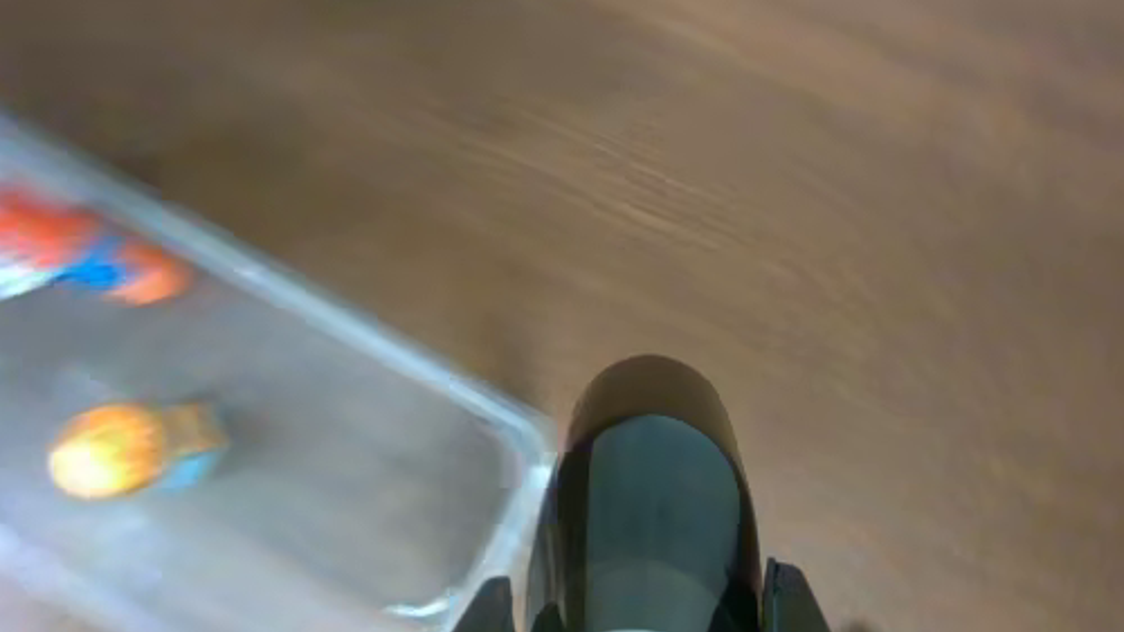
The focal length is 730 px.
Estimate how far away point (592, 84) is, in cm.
38.0
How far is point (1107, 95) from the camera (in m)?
0.38
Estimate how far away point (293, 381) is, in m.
0.36
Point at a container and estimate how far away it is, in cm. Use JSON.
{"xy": [291, 574], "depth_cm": 35.3}
